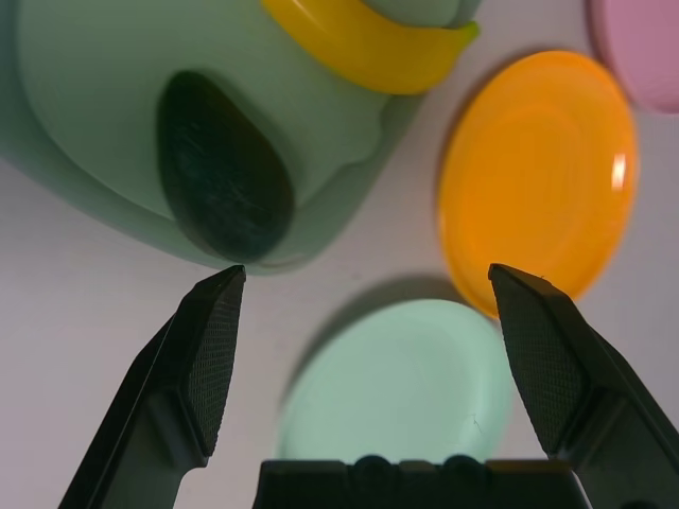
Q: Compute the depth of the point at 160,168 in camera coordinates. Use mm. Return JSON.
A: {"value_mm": 217}
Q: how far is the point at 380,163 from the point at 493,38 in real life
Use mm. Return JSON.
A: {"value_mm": 108}
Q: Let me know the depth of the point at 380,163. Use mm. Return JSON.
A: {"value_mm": 260}
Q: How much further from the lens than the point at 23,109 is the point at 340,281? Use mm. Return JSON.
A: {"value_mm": 76}
